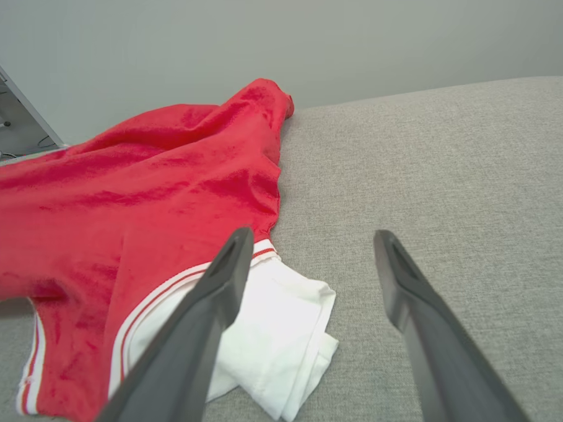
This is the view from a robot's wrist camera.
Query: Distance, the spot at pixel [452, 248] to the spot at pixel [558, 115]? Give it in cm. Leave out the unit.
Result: 21.9
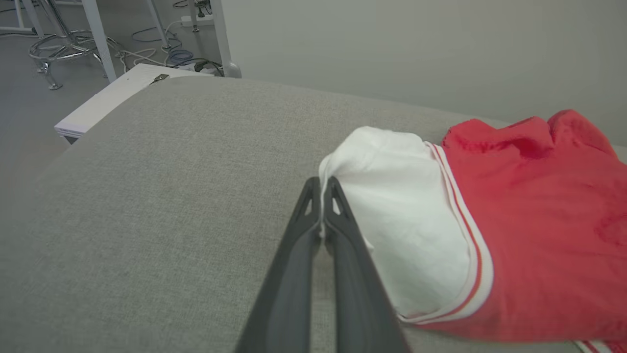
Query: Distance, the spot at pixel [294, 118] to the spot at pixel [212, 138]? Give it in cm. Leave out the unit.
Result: 10.4
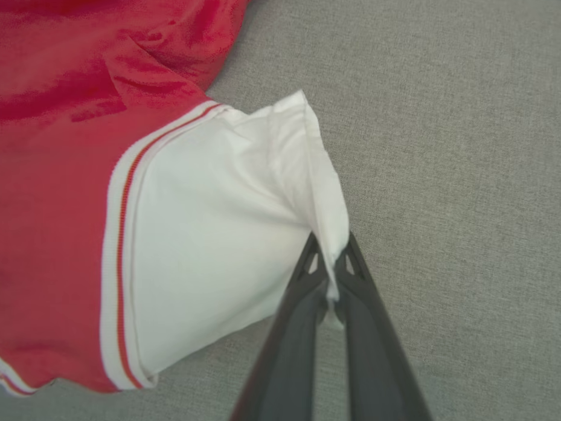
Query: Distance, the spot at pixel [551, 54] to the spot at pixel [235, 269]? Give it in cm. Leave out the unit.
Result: 29.5
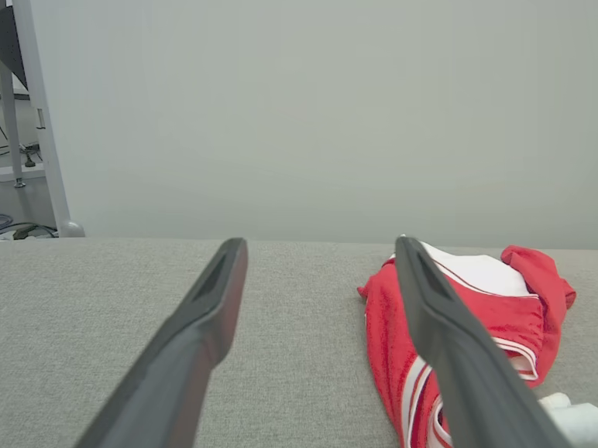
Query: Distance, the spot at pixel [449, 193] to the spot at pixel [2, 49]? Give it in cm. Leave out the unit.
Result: 125.6
